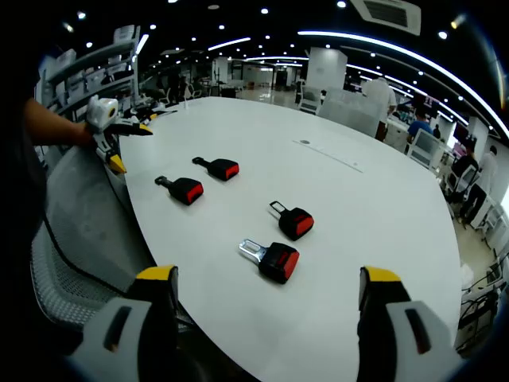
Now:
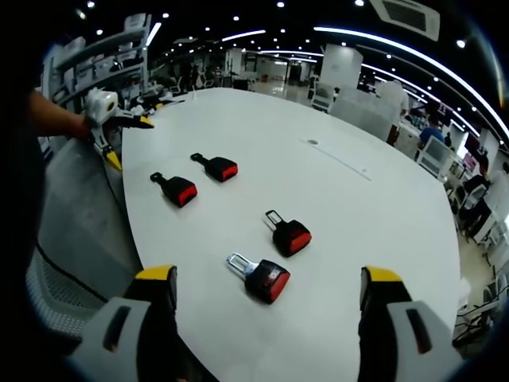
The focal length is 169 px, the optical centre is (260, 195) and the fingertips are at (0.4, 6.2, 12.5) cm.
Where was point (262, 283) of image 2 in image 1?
[275, 262]
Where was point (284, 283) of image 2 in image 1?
[295, 262]
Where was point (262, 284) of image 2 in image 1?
[275, 263]
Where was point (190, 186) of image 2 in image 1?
[197, 185]
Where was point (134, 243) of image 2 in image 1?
[145, 241]
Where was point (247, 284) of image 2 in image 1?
[260, 266]
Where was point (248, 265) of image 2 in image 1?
[260, 249]
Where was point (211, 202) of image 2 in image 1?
[217, 199]
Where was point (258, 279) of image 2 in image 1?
[271, 259]
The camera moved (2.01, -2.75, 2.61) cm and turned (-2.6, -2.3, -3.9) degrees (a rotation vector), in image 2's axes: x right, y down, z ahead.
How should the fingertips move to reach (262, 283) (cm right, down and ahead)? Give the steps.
Match in image 1: (275, 262)
Lens distortion: too large to triangulate
Estimated depth ≈ 19.0 cm
Right of the camera ≈ 0.3 cm
Down from the camera ≈ 11.0 cm
Offset = (right, down, depth) - fingertips = (0.3, 11.0, 19.0) - (0.4, 6.2, 12.5) = (-0.1, 4.8, 6.5) cm
Between the fingers? no
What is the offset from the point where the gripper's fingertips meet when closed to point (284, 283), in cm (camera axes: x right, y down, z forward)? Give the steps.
Match in image 1: (295, 262)
Lens distortion: too large to triangulate
Estimated depth ≈ 19.8 cm
Right of the camera ≈ 3.1 cm
Down from the camera ≈ 11.5 cm
Offset = (right, down, depth) - fingertips = (3.1, 11.5, 19.8) - (0.4, 6.2, 12.5) = (2.7, 5.3, 7.3) cm
Between the fingers? no
